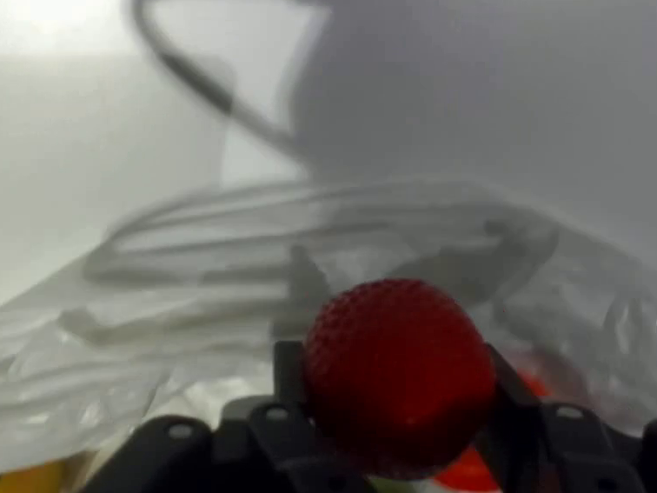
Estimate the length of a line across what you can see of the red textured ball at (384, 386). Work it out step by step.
Real size ~ 4.3 cm
Opposite edges: (305, 388), (495, 385)
Size in pixels = sqrt((495 - 305)**2 + (388 - 385)**2) = 190 px
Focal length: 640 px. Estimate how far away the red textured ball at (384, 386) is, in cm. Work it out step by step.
Distance = focal length * real size / size in pixels = 640 * 4.3 / 190 = 14.5 cm
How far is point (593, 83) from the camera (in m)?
0.220
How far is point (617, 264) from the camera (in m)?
0.227
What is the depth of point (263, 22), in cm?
20.9
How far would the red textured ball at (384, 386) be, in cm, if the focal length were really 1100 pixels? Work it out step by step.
Distance = focal length * real size / size in pixels = 1100 * 4.3 / 190 = 24.9 cm
